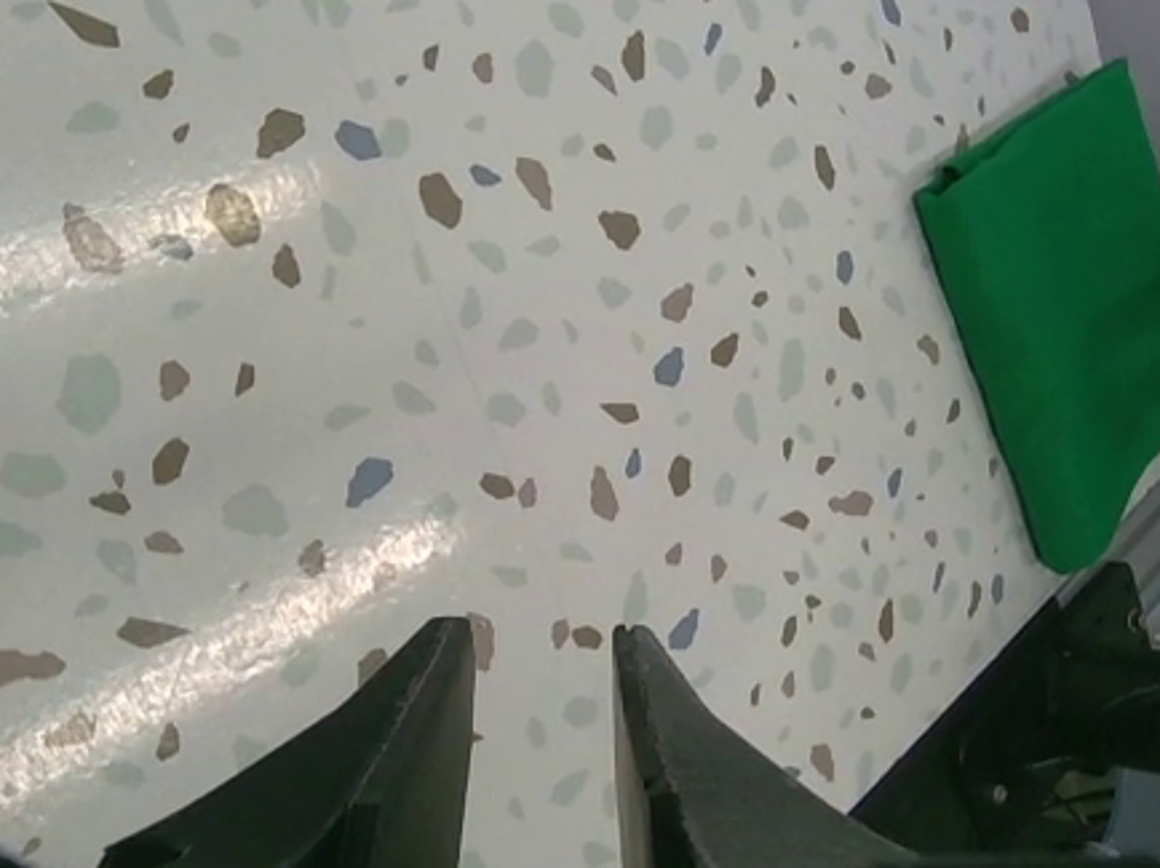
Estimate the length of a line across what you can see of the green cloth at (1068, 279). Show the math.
Actual size: about 20.8 cm
Opposite edges: (1016, 121), (1137, 483)
Size in pixels = sqrt((1137 - 1016)^2 + (483 - 121)^2) = 382 px
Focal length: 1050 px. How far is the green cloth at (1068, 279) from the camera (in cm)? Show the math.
Depth = focal length * actual size / size in pixels = 1050 * 20.8 / 382 = 57.2 cm
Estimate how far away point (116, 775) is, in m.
0.28
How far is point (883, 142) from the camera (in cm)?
49.7
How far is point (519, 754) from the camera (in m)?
0.36
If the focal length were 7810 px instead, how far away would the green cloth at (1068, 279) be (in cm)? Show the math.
Depth = focal length * actual size / size in pixels = 7810 * 20.8 / 382 = 425.3 cm
